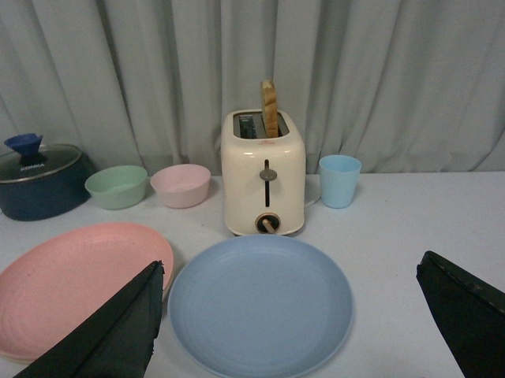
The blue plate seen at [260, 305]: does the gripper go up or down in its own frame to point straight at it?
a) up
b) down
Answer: b)
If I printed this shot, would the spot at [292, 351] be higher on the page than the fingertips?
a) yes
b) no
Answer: b)
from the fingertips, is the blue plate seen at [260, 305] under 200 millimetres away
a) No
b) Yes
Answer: a)
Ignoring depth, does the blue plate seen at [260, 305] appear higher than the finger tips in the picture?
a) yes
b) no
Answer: b)
